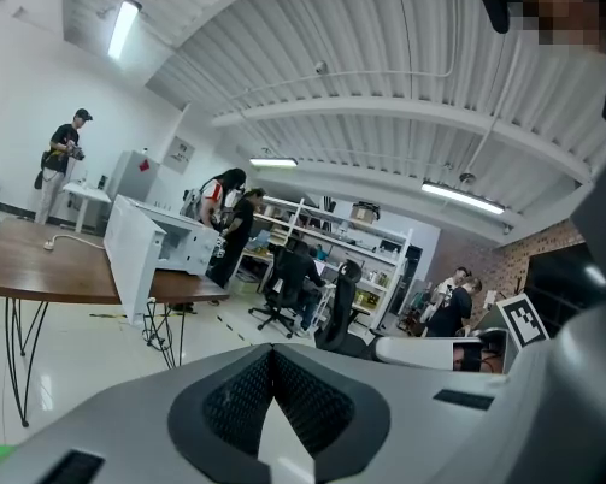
> Is the point at 153,295 farther from the camera than the point at 121,152?
no
> How far is the point at 256,101 from me, looking through this camera? Use m.
2.40 m
> How far does the point at 139,195 sit from the point at 159,242? Use m.
2.85 m
